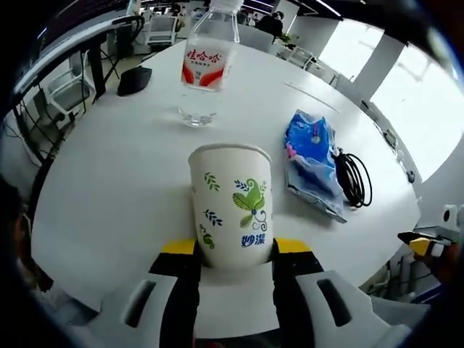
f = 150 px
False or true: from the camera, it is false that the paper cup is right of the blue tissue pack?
True.
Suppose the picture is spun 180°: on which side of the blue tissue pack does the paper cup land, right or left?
Right.
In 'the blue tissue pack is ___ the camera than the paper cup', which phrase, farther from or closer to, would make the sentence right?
Farther from.
